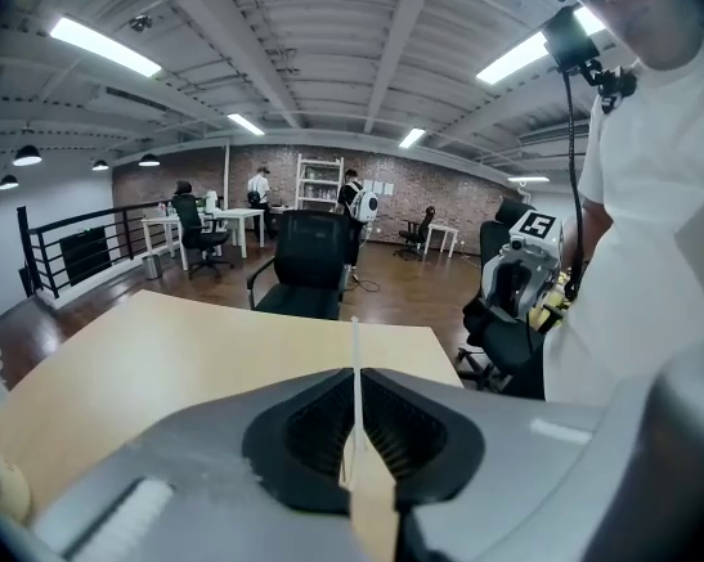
1. Quick one: the spot at pixel (352, 167) or the spot at pixel (460, 278), which is farther out from the camera?
spot at pixel (352, 167)
2. quick check: the spot at pixel (273, 187) or the spot at pixel (448, 100) closer to cam?
spot at pixel (448, 100)
3. Give an estimate of the distance between the spot at pixel (288, 166) and the spot at pixel (273, 187). Answer in m.
0.58
4. camera to the spot at pixel (456, 176) distance pls
Answer in m.
3.92
